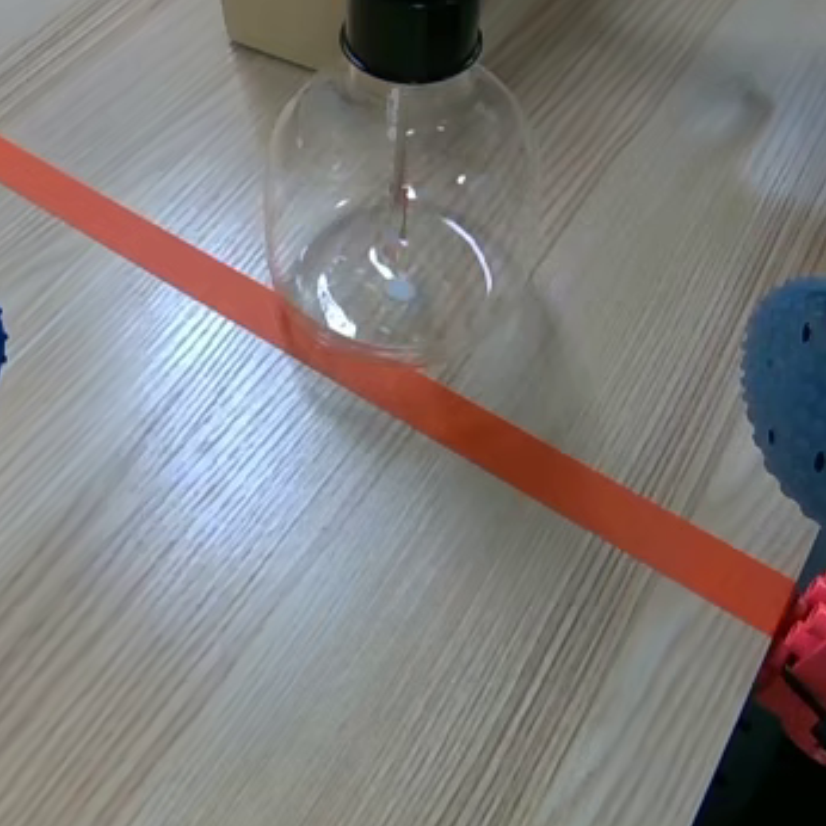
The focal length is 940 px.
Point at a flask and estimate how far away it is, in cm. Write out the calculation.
Pixel: (402, 177)
Edges: (280, 116), (521, 116)
Size in pixels = 521 - 280 = 241 px
True size: about 7.7 cm
Distance from the camera = focal length * true size / size in pixels = 940 * 7.7 / 241 = 30.0 cm
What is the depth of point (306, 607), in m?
0.287
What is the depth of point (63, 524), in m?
0.308
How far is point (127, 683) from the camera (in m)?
0.277
